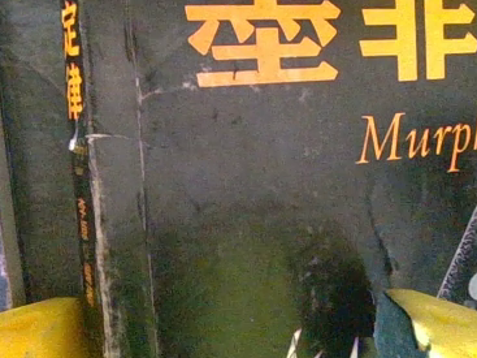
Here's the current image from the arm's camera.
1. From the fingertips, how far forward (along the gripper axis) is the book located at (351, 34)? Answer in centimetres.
2.4 cm.
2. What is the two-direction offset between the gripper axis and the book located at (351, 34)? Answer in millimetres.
Right: 22 mm / up: 47 mm.
